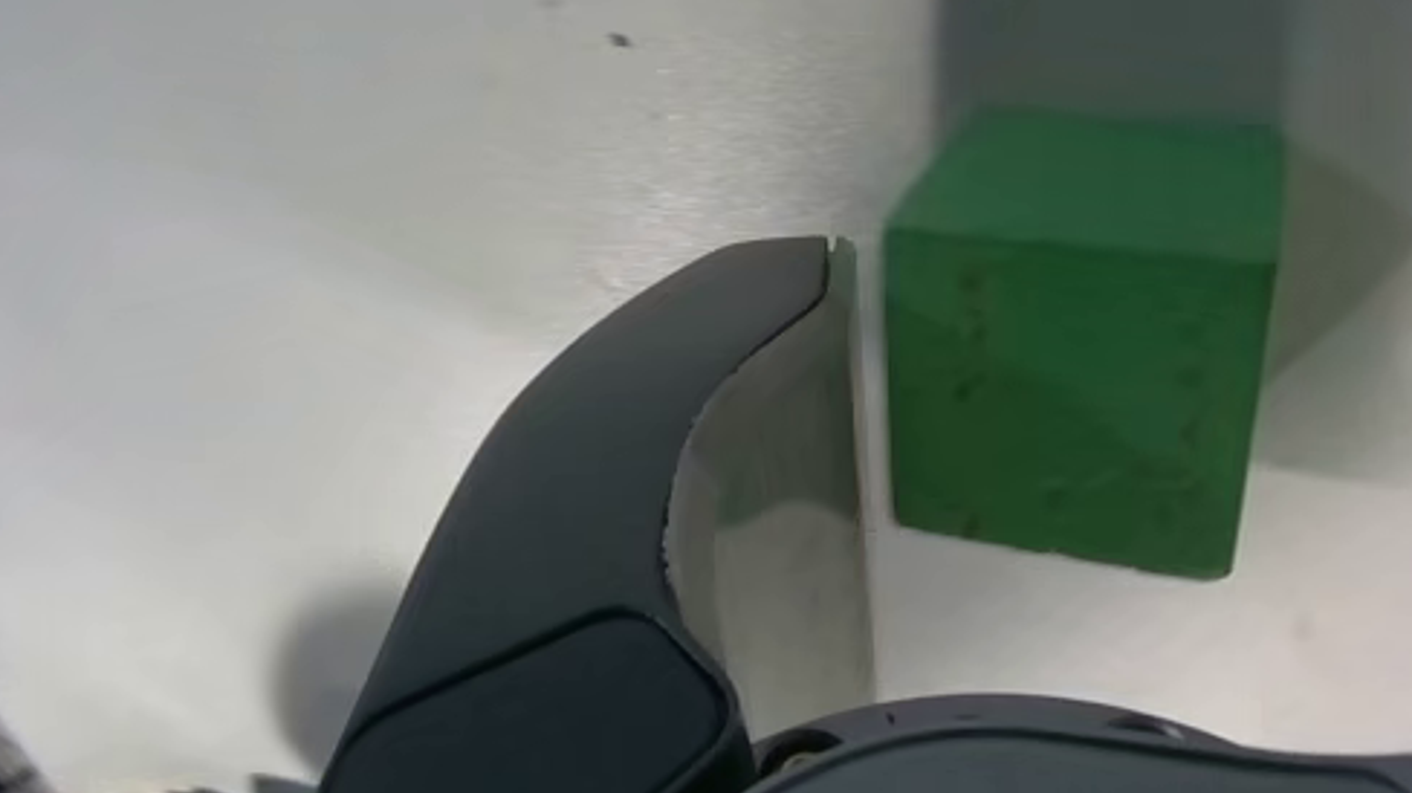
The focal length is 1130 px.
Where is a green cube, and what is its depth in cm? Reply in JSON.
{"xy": [1080, 267], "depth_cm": 10.3}
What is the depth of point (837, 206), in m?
0.16
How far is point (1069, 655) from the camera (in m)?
0.19
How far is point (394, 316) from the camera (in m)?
0.20
